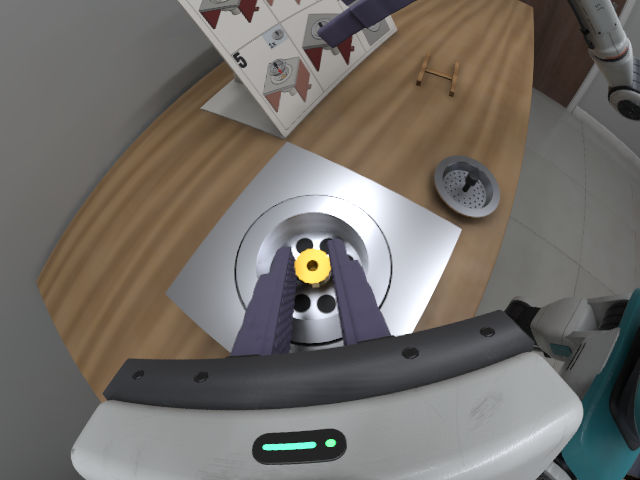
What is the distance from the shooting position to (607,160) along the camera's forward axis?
1.321m

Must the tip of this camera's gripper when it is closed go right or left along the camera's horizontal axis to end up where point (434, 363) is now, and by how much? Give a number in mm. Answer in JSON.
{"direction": "right", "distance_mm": 35}

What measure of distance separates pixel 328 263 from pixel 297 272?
0.023m

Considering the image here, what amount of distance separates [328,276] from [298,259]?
2.5 cm

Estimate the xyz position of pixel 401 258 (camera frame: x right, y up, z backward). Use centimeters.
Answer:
(5.9, -1.3, -19.6)

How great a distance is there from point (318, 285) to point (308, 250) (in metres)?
0.027

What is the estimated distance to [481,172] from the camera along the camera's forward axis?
32.0 cm

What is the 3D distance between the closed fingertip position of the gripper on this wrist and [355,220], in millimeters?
43

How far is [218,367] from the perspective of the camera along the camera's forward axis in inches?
2.84

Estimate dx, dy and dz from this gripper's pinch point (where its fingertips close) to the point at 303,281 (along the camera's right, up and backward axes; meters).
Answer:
(-0.006, -0.017, 0.006)

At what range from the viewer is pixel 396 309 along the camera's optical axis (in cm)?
18.2

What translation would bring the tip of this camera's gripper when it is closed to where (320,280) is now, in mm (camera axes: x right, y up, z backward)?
(7, -15, 9)

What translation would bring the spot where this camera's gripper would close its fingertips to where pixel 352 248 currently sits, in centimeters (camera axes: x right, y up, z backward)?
(3.3, 0.6, -2.3)

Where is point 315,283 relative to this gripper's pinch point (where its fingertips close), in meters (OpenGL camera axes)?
(0.003, -0.018, 0.008)

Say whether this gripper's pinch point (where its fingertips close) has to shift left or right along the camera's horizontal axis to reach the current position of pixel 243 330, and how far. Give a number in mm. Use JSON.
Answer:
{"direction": "left", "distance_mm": 25}

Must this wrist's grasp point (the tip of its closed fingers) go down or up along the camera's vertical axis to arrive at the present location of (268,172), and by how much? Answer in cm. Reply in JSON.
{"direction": "up", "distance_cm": 7.1}

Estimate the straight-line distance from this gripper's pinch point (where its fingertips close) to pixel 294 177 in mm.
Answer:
71

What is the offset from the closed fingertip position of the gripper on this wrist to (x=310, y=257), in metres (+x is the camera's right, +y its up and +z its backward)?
(-0.001, 0.001, 0.002)

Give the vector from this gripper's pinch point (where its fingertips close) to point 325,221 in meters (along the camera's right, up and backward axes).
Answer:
(0.011, 0.028, -0.016)

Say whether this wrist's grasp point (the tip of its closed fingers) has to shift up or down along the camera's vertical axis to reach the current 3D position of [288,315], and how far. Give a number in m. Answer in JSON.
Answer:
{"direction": "down", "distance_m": 0.025}
